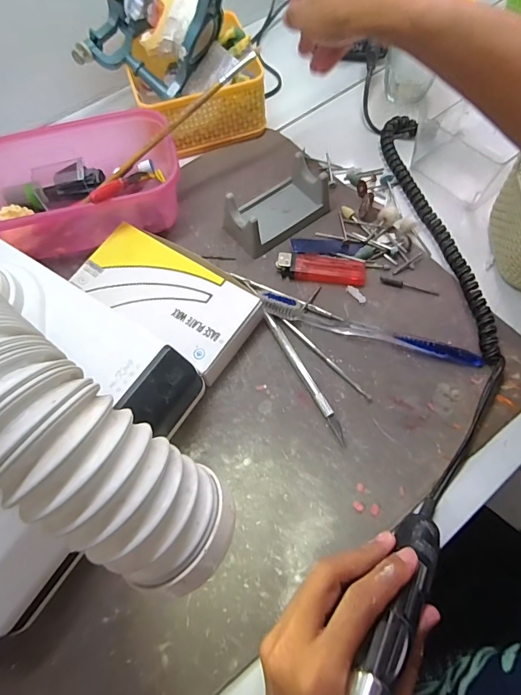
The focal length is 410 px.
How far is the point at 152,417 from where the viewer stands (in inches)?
10.79

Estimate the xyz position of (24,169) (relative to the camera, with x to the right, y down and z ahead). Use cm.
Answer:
(-23.0, -17.4, 40.1)

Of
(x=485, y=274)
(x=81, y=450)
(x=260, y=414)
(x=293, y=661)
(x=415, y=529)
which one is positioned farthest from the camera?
(x=485, y=274)

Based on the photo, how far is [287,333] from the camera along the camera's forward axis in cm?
35.3

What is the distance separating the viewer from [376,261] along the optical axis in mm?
384

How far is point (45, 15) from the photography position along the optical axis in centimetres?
42.9

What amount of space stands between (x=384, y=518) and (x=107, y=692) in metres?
0.208

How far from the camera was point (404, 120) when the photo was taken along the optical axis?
0.448m

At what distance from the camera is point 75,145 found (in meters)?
0.410

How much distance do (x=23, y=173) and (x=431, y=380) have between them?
0.426m

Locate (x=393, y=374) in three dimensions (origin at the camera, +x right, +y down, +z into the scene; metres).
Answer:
(0.109, 0.022, 0.337)

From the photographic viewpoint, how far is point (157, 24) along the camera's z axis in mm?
381

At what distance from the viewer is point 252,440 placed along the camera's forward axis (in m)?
0.318

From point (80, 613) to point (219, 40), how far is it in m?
0.510

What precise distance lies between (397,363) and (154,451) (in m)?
0.226

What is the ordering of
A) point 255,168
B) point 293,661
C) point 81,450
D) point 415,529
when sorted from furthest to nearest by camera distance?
point 255,168, point 415,529, point 293,661, point 81,450

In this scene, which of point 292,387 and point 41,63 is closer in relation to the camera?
point 292,387

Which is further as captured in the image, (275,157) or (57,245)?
(275,157)

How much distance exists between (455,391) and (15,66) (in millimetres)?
556

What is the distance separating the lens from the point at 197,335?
1.064 feet

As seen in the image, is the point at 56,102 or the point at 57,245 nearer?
the point at 57,245

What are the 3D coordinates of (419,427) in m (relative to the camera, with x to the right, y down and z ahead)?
(0.123, 0.062, 0.318)

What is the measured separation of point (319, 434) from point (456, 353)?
0.429ft
